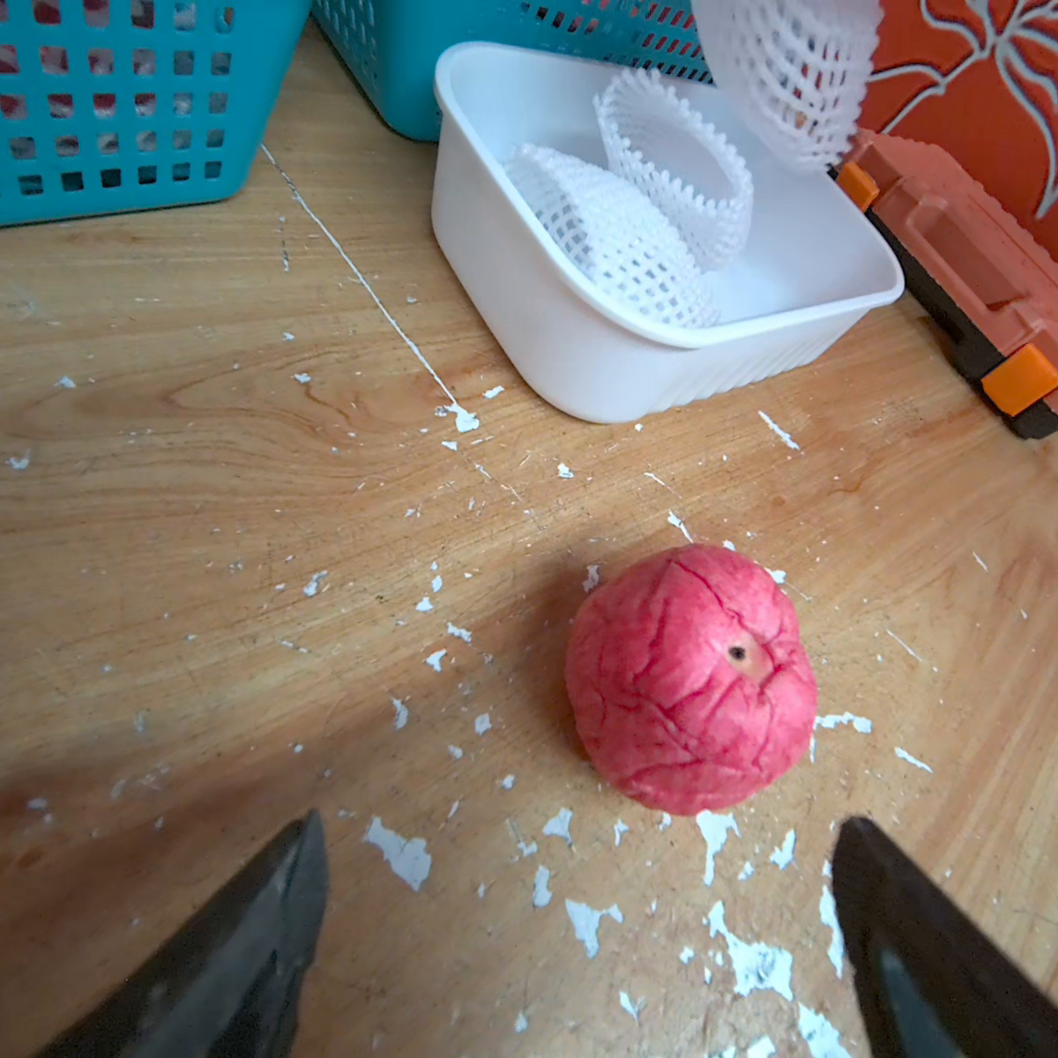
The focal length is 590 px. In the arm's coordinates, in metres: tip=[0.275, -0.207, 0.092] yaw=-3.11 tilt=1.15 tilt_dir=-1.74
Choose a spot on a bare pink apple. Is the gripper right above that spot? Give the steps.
Bare pink apple: pixel (689, 679)
Where the gripper would land: (463, 896)
Offset right in the image ≈ 0.037 m
Offset up in the image ≈ 0.040 m
Image right, in the arm's axes = (cos(yaw), sin(yaw)) = (cos(-3.11), sin(-3.11)) = (-1.000, -0.032)
Image up, in the arm's axes = (-sin(yaw), cos(yaw)) = (0.032, -1.000)
Move = offset right * image right + offset up * image up = 0.037 * (-1.000, -0.032) + 0.040 * (0.032, -1.000) = (-0.036, -0.041) m
New position = tip + move = (0.275, -0.207) + (-0.036, -0.041) = (0.239, -0.248) m
Distance to move = sqrt((-0.036)^2 + (-0.041)^2) = 0.055 m
Lined up (within 0.02 m)? 0.055 >= 0.02, so no
